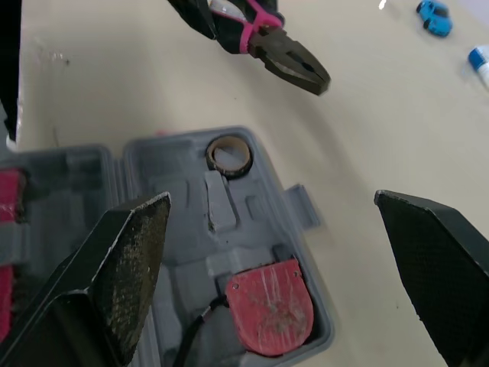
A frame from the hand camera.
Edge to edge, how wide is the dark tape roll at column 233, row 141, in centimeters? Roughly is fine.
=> 4 centimeters
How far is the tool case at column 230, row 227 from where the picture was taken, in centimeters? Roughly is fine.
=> It's about 24 centimeters away.
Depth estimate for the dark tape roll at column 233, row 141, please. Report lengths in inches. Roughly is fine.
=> Maybe 11 inches.
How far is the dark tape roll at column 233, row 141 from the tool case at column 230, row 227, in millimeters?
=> They're about 86 millimeters apart.
